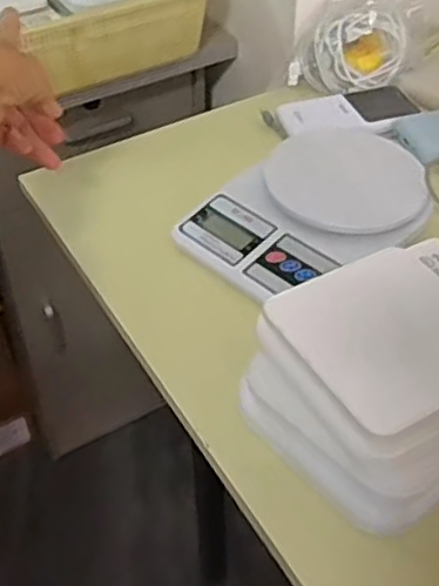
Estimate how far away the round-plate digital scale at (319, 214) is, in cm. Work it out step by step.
Endpoints: (190, 255), (421, 163)
Physical span ≈ 21.4 cm
Span in the image = sqrt((421 - 190)^2 + (255 - 163)^2) = 249 px
Focal length ≈ 740 px
Distance from the camera = focal length * physical span / span in the image = 740 * 21.4 / 249 = 63.6 cm
